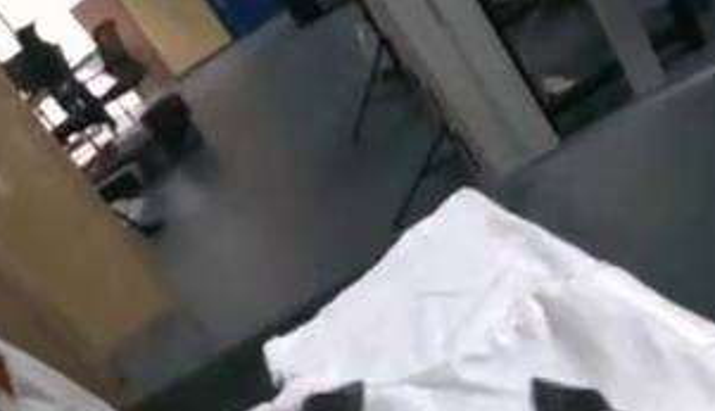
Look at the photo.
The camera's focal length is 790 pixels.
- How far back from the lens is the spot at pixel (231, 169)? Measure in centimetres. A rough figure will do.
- 450 cm
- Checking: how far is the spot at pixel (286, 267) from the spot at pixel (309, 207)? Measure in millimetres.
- 429 mm
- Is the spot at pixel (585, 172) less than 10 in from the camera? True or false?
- False
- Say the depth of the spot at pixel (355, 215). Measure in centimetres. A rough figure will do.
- 294 cm
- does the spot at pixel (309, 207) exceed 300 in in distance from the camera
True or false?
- False
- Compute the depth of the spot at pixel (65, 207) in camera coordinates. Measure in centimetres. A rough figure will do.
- 251 cm
